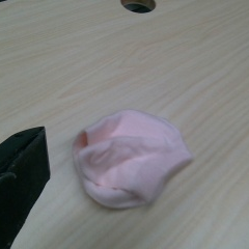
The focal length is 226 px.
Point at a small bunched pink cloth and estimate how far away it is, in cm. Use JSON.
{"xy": [130, 157], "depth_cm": 17.2}
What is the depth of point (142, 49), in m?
0.260
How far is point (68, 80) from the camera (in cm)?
22.6
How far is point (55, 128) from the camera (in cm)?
19.8
